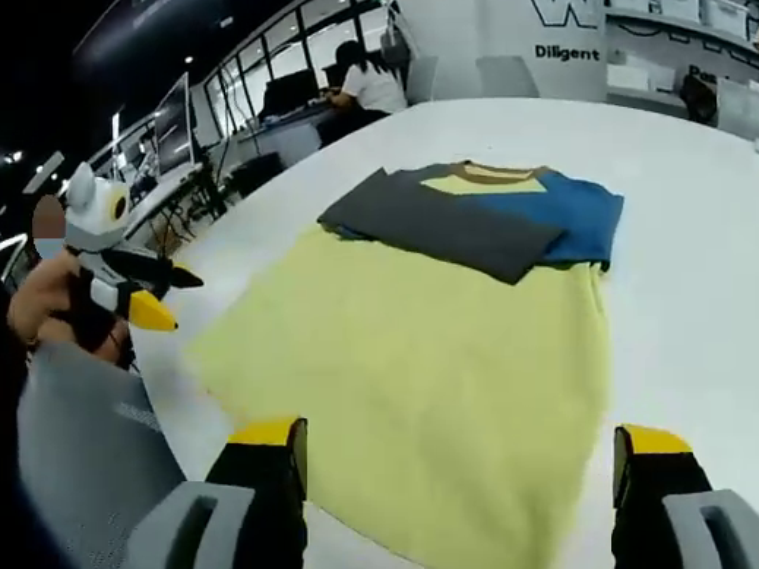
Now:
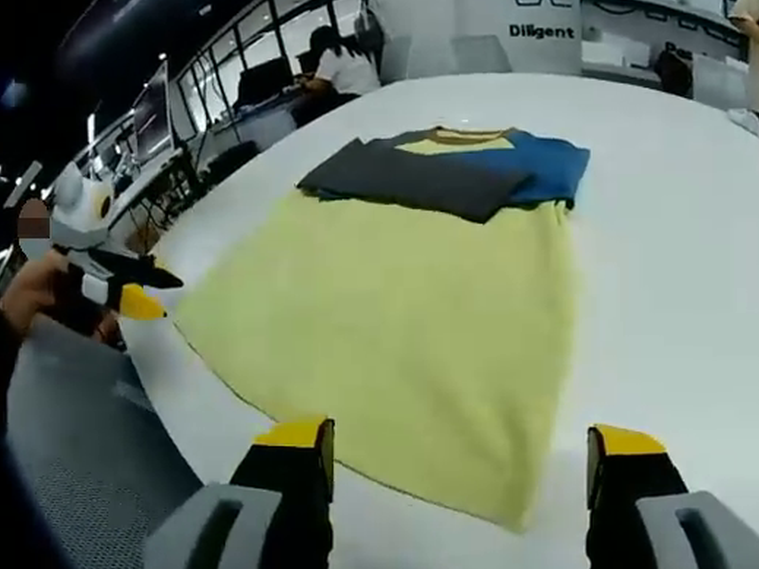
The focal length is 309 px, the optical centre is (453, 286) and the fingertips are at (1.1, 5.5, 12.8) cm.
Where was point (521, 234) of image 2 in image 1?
[553, 298]
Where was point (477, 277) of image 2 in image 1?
[505, 349]
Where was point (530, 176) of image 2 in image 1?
[564, 232]
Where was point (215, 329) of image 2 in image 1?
[228, 370]
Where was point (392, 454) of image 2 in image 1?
[399, 523]
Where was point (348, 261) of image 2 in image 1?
[369, 316]
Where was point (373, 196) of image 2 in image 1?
[397, 242]
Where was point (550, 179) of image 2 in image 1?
[585, 236]
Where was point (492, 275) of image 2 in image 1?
[521, 348]
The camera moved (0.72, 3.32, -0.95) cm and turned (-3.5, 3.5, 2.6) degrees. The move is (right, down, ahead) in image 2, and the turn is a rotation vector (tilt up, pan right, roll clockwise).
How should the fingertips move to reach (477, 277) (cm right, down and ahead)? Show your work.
Match in image 1: (505, 349)
Lens distortion: small
Without the rotation = (505, 349) rotated by (3.5, -3.5, -2.6) degrees = (488, 327)
Parallax in y = 327 − 277 = 50 px
Pixels from centre = 327 − 286 = 41 px
Depth = (focal length × move down − pixels from centre × move ahead) ÷ parallax = (309 × 3.32 − 41 × (-0.95)) ÷ 50 = (1025.88 − (-38.95)) ÷ 50 = 1064.83 ÷ 50 = 21.3 cm
Right of the camera = (x − centre x) × depth ÷ focal length = (477 − 453) × 21.3 ÷ 309 = 1.7 cm
Down from the camera = (y − centre y) × depth ÷ focal length = (277 − 286) × 21.3 ÷ 309 = -0.6 cm
Offset = (right, down, depth) − fingertips = (1.7, -0.6, 21.3) − (1.1, 5.5, 12.8) = (0.6, -6.1, 8.5) cm
Between the fingers? no
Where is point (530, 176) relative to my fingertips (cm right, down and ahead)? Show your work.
Match in image 1: (564, 232)
Lens distortion: too large to triangulate
Estimated depth ≈ 28.7 cm
Right of the camera ≈ 7.6 cm
Down from the camera ≈ -11.0 cm
Offset = (right, down, depth) − fingertips = (7.6, -11.0, 28.7) − (1.1, 5.5, 12.8) = (6.5, -16.5, 15.9) cm
Between the fingers? no
